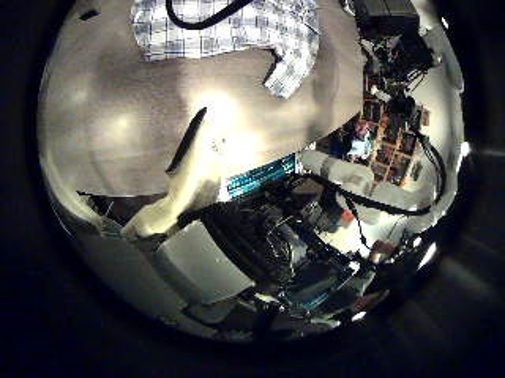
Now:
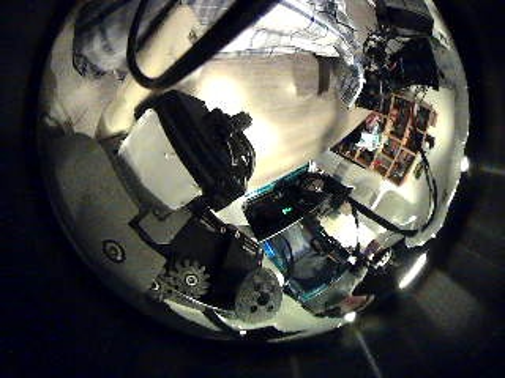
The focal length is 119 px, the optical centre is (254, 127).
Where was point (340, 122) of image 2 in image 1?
[324, 113]
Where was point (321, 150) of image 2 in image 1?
[306, 140]
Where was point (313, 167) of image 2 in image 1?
[300, 168]
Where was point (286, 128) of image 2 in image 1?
[263, 110]
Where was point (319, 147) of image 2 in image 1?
[302, 137]
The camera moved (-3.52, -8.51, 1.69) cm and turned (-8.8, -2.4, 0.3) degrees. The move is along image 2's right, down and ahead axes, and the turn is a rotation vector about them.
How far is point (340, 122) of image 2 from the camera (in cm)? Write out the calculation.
In image 1: (324, 113)
Lens distortion: too large to triangulate
Depth by eye: about 35.3 cm
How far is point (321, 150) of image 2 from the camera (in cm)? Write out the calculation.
In image 1: (306, 140)
Lens distortion: too large to triangulate
Depth by eye: about 35.5 cm
